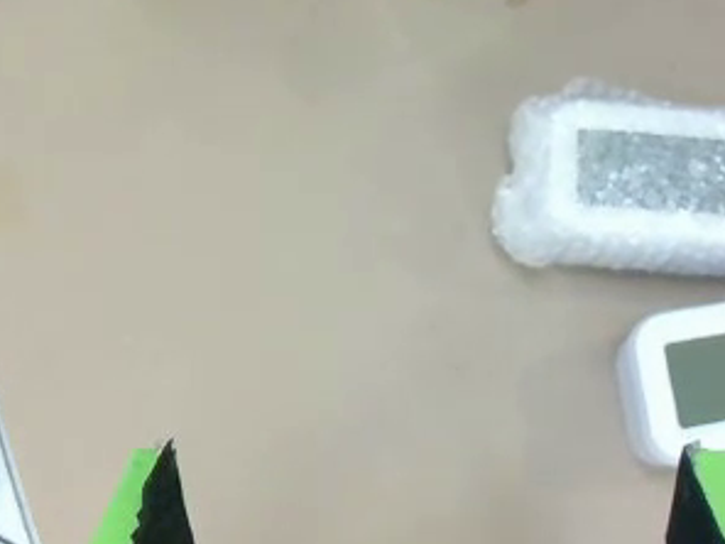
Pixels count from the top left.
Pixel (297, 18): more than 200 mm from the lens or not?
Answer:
yes
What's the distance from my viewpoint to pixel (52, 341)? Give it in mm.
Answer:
459
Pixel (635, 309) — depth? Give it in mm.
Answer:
444
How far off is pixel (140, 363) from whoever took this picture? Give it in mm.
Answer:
453
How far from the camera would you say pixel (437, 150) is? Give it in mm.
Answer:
475
